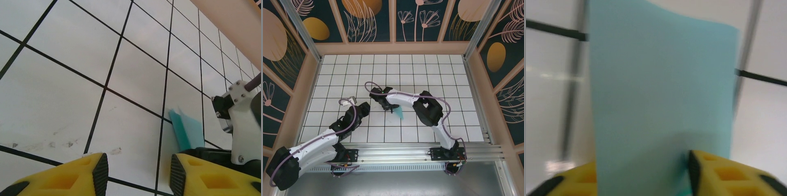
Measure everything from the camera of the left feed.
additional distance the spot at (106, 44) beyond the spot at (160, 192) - 35 millimetres
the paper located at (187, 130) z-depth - 301 millimetres
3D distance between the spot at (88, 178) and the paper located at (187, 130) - 258 millimetres
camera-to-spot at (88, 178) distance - 68 millimetres
